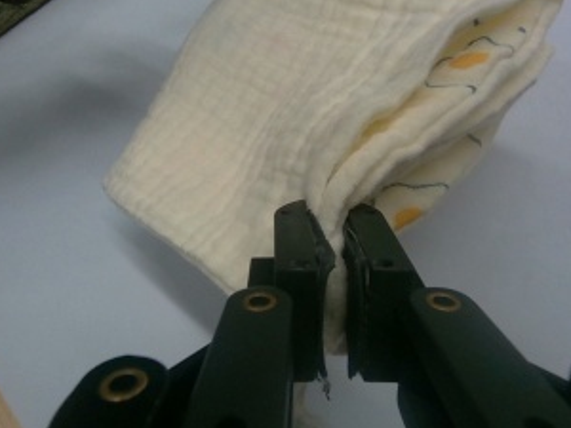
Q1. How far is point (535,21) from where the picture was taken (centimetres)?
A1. 11.6

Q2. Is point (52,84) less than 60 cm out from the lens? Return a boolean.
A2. True

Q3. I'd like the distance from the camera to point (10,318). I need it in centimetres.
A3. 20.9

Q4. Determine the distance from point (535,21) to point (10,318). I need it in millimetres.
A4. 254

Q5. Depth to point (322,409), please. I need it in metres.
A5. 0.153

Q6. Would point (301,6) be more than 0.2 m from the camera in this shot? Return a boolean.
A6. False

